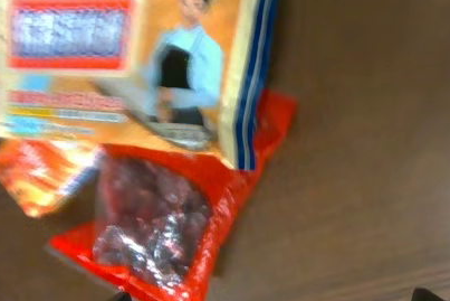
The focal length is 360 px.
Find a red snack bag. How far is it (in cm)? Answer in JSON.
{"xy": [173, 194], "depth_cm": 22.9}
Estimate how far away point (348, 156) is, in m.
0.241
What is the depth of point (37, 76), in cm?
21.4
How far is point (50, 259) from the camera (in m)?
0.278
